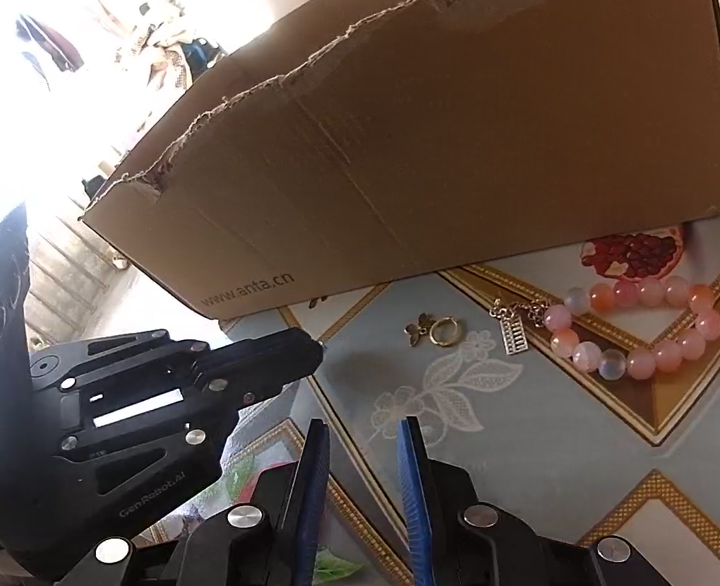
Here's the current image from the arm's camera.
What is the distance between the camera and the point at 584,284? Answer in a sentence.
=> The z-distance from the camera to the point at 584,284 is 5.8 in.
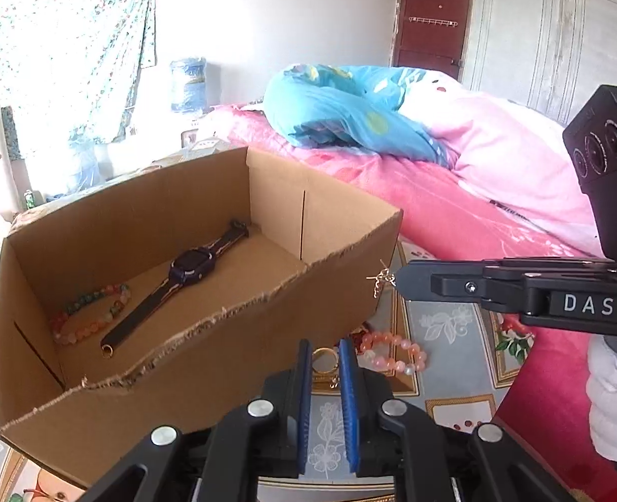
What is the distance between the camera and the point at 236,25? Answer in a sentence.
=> The z-distance from the camera to the point at 236,25 is 67.1 in.
